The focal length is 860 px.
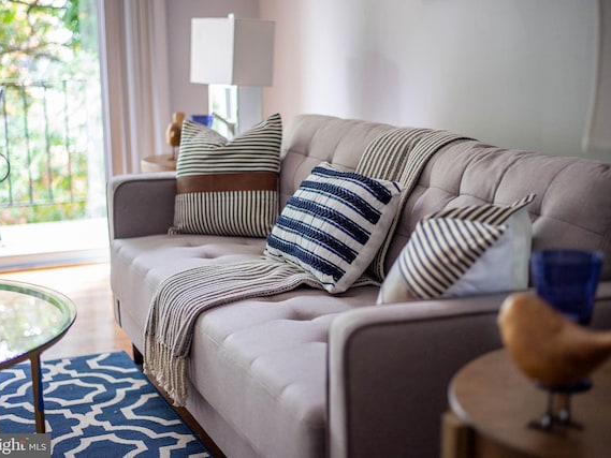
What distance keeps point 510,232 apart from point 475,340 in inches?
10.0

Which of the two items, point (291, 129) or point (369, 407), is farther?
point (291, 129)

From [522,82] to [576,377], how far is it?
1785 mm

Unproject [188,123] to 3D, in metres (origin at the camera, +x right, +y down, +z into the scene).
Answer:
(-0.47, -0.42, 3.45)

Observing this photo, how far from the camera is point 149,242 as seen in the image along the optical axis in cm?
316

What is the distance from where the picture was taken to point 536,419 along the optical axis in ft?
3.96

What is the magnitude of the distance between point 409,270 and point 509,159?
0.57m

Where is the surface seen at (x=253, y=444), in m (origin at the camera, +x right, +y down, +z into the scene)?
(-0.12, 0.49, 1.95)

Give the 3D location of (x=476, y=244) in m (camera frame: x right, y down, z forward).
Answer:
(0.35, 0.03, 1.74)

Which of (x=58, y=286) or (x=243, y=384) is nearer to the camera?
(x=243, y=384)

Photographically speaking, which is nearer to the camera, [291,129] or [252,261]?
[252,261]

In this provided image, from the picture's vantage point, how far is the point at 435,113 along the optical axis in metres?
3.29

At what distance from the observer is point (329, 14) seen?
405 centimetres

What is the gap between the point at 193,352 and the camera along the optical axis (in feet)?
7.78

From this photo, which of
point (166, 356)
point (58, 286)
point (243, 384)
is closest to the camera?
point (243, 384)

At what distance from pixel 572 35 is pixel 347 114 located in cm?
154

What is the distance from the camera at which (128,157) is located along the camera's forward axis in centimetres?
478

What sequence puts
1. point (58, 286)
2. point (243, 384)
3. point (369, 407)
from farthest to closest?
point (58, 286) → point (243, 384) → point (369, 407)

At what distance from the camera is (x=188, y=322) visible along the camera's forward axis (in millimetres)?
2355

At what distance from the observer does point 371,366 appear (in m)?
1.61

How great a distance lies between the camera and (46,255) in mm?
4787

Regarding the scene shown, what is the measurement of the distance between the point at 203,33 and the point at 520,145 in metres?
1.69

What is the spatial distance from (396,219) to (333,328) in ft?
2.98
